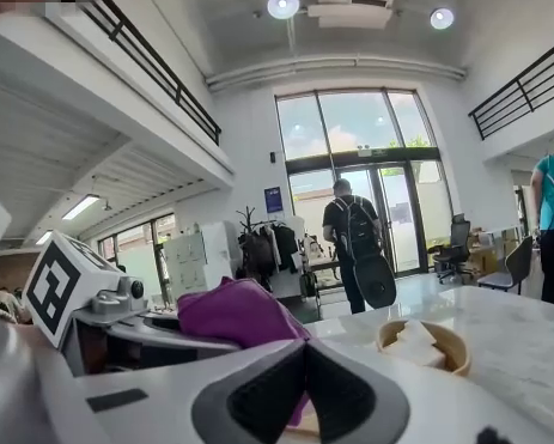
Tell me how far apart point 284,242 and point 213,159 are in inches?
69.39

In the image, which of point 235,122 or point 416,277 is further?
point 235,122

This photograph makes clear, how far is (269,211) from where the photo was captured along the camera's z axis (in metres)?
3.34

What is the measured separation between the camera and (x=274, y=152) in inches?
137.49

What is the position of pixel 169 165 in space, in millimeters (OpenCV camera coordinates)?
(-1696, -907, 2712)

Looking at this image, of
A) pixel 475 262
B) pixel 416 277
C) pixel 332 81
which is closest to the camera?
pixel 475 262

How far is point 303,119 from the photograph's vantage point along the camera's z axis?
3.75 m

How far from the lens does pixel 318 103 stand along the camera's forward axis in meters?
3.75

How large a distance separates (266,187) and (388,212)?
2461 mm

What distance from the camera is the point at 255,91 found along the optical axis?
3732mm

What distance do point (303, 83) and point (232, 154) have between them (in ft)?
7.23

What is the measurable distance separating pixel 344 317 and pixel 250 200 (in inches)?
119.81

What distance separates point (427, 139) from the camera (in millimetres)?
3305

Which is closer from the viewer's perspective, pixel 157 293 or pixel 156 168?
pixel 156 168

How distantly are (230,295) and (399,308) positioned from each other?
0.69 meters

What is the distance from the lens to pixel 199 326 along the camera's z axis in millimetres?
143

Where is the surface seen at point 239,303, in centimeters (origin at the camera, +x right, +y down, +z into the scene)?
(-3.6, 7.3, 15.5)

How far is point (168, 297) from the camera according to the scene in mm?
3736

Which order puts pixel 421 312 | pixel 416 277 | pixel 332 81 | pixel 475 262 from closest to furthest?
pixel 421 312
pixel 475 262
pixel 416 277
pixel 332 81

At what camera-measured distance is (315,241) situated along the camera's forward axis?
2975mm

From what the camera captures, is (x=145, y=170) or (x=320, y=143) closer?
(x=145, y=170)

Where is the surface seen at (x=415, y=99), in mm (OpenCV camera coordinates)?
(3323, -3284, 3431)

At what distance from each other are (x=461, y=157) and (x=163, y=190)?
650.1 centimetres
